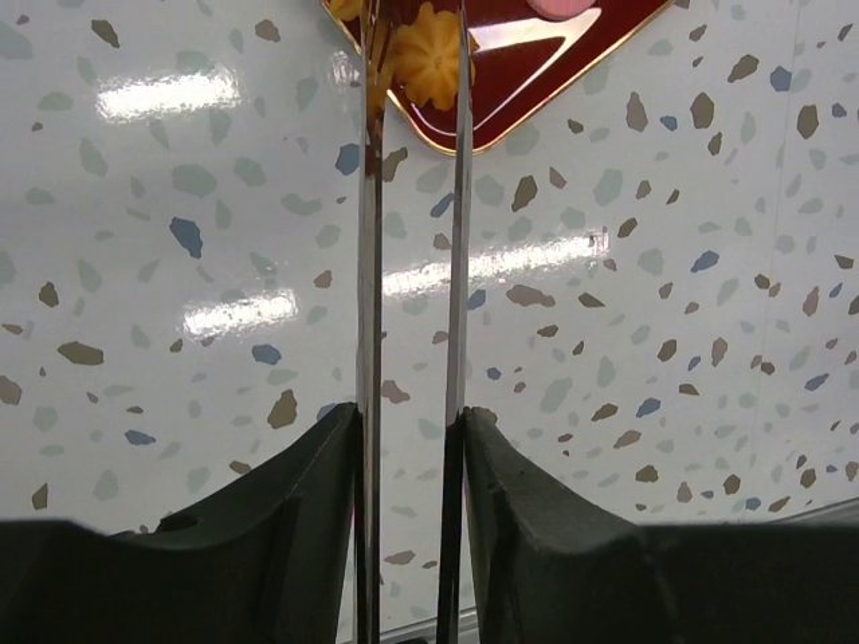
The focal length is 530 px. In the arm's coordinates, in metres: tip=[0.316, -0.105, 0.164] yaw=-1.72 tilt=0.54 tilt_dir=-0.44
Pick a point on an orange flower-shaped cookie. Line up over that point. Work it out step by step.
Orange flower-shaped cookie: pixel (427, 43)
Going straight down, the gripper lands at: (373, 285)
Offset right in the image ≈ 0.027 m
Offset up in the image ≈ 0.117 m
Image right, in the arm's axes = (cos(yaw), sin(yaw)) = (cos(-1.72), sin(-1.72)) = (-0.149, -0.989)
Image up, in the arm's axes = (-sin(yaw), cos(yaw)) = (0.989, -0.149)
Move = offset right × image right + offset up × image up = 0.027 × (-0.149, -0.989) + 0.117 × (0.989, -0.149) = (0.112, -0.044) m
Goal = tip + move = (0.316, -0.105) + (0.112, -0.044) = (0.428, -0.149) m
Length of the move = √(0.112² + (-0.044)²) = 0.120 m
Lined up before moving (within 0.02 m)? 0.120 ≥ 0.02, so no
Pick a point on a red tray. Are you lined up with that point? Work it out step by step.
Red tray: pixel (529, 57)
Going straight down, the gripper lands at: (373, 285)
Offset right in the image ≈ 0.080 m
Offset up in the image ≈ 0.115 m
Image right, in the arm's axes = (cos(yaw), sin(yaw)) = (cos(-1.72), sin(-1.72)) = (-0.149, -0.989)
Image up, in the arm's axes = (-sin(yaw), cos(yaw)) = (0.989, -0.149)
Move = offset right × image right + offset up × image up = 0.080 × (-0.149, -0.989) + 0.115 × (0.989, -0.149) = (0.102, -0.096) m
Goal = tip + move = (0.316, -0.105) + (0.102, -0.096) = (0.418, -0.201) m
Length of the move = √(0.102² + (-0.096)²) = 0.140 m
Lined up (within 0.02 m)? 0.140 ≥ 0.02, so no
